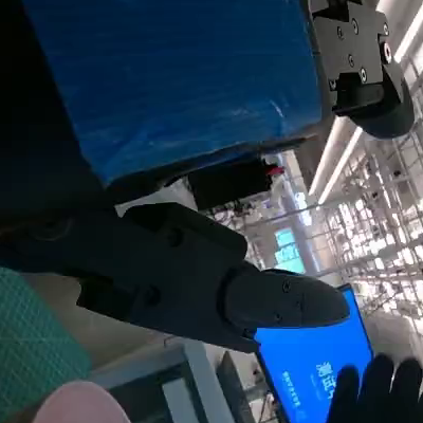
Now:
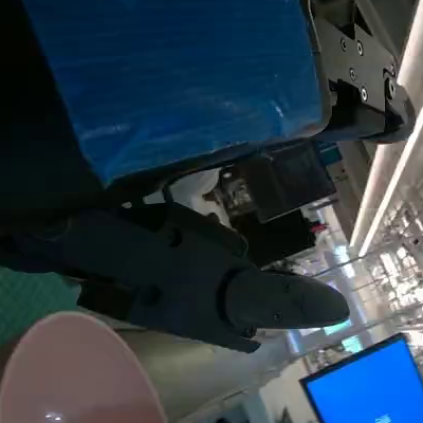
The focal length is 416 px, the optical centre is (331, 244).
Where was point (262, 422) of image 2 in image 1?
[202, 364]
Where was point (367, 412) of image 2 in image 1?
[310, 360]
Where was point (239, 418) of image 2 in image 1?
[179, 358]
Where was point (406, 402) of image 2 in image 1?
[348, 350]
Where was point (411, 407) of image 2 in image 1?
[353, 356]
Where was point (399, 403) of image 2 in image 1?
[341, 351]
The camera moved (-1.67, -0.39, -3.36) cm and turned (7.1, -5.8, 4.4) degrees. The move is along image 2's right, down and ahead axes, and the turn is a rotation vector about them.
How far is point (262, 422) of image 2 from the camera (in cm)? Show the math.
Match in image 1: (202, 364)
Lens distortion: small
Without the rotation = (202, 364) rotated by (-7.1, 5.8, -4.4) degrees = (254, 427)
Shift in x = 254 - 262 = -8 px, too small to triangulate
Depth ≈ 108.6 cm
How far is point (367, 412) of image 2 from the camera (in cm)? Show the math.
Match in image 1: (310, 360)
Lens distortion: small
Without the rotation = (310, 360) rotated by (-7.1, 5.8, -4.4) degrees = (364, 418)
Shift in y = 418 - 412 = 6 px, too small to triangulate
Depth ≈ 125.3 cm
